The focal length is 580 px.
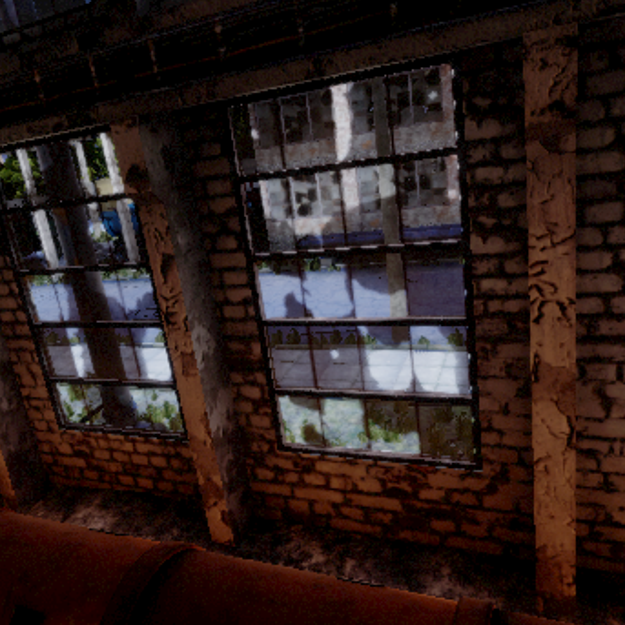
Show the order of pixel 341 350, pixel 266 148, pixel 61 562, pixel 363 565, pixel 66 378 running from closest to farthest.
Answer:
pixel 61 562 → pixel 363 565 → pixel 66 378 → pixel 341 350 → pixel 266 148

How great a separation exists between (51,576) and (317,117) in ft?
110

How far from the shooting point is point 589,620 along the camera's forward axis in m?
7.33

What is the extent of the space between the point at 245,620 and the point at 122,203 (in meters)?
27.9

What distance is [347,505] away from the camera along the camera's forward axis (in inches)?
350

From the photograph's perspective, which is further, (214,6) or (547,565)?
(547,565)

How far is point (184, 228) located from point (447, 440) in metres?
6.56

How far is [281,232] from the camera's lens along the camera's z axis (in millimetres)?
28974

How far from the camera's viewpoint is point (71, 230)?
1009 centimetres

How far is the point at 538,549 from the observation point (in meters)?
7.21

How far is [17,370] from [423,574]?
772 centimetres

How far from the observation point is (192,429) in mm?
8316

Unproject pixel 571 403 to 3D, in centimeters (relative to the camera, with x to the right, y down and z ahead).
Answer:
(264, 95, 650)

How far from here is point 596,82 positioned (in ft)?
20.1

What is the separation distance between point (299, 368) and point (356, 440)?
13.7 ft

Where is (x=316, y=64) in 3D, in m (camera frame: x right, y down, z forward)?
(0.01, -2.48, 5.89)

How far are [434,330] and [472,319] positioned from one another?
34.5 feet

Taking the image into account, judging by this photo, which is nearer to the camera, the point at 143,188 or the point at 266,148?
the point at 143,188

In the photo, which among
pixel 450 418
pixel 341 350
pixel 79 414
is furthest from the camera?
pixel 341 350

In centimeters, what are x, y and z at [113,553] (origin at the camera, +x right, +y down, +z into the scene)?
(-210, 252, 590)

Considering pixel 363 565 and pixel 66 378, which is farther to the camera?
pixel 66 378

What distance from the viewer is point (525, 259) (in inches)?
272

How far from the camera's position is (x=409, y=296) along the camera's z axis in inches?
833
